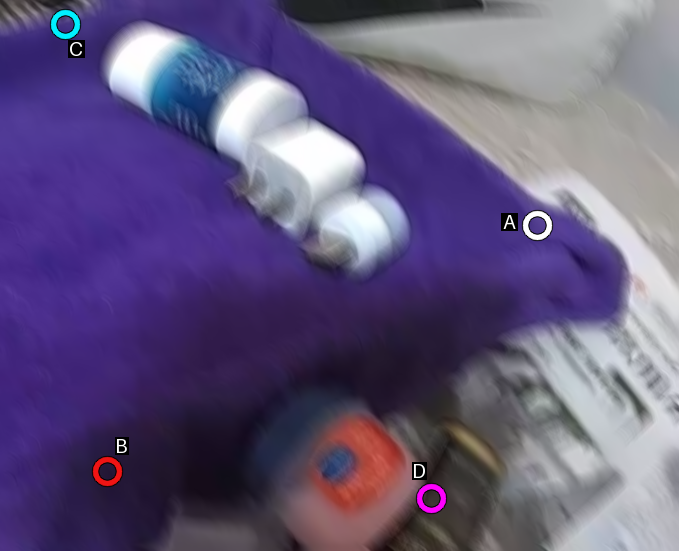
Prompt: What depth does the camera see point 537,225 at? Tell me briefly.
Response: Depth: 200 mm.

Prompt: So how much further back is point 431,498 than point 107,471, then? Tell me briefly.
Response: My estimate is 39 mm.

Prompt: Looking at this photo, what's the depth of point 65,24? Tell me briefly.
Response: It's about 241 mm away.

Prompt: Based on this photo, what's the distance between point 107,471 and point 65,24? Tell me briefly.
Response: Around 216 mm, point to point.

